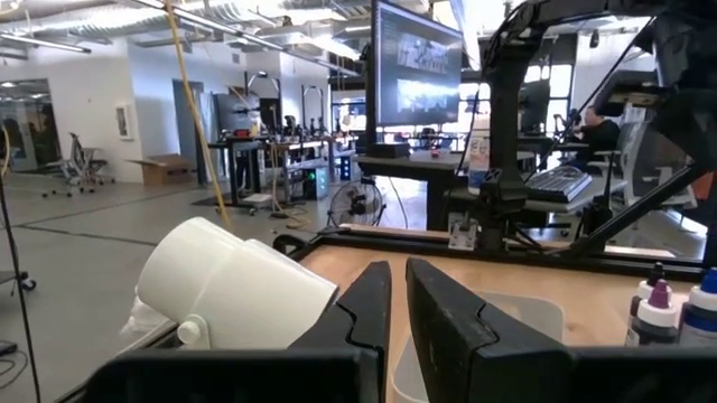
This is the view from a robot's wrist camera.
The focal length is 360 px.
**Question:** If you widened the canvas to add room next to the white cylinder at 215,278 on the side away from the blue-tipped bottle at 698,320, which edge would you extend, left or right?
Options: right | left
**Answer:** left

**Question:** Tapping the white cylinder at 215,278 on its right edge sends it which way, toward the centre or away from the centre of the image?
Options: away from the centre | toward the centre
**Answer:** away from the centre

